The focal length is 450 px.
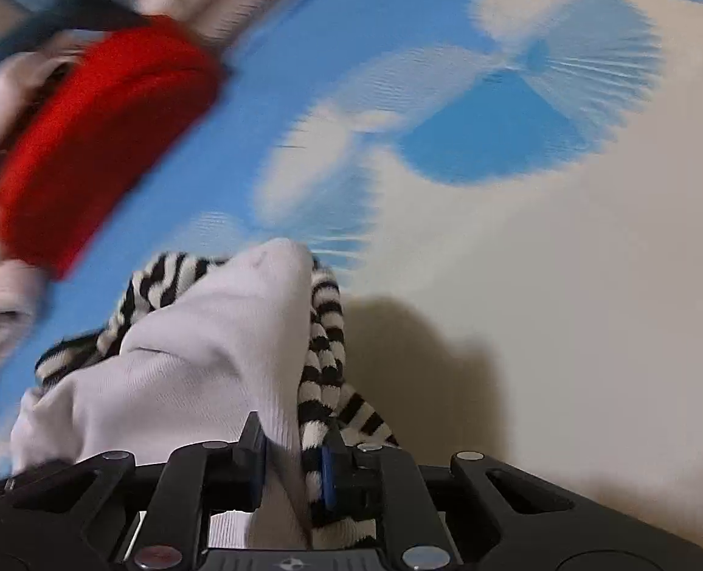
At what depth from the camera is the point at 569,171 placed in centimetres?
26.7

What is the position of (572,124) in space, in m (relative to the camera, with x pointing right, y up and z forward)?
(0.158, 0.114, 0.280)

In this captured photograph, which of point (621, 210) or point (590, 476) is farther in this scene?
point (621, 210)

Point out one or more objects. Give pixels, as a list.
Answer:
- black-and-white striped sock (329, 336)

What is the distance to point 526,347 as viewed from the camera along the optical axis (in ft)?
0.760

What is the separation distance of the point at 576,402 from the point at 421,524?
170mm

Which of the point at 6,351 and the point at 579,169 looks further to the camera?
the point at 6,351

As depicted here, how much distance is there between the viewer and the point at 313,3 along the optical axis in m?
0.747

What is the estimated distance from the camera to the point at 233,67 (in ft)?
2.702

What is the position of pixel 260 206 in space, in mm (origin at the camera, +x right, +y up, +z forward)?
(-96, 86, 478)

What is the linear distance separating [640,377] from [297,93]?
0.524 meters

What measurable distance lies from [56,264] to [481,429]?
0.968m

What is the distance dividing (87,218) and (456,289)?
2.699 ft

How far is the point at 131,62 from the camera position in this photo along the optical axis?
0.677 m

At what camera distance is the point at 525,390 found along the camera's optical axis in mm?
221

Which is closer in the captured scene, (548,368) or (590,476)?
(590,476)

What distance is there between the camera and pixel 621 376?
7.55 inches

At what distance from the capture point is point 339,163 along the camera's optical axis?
0.425 meters
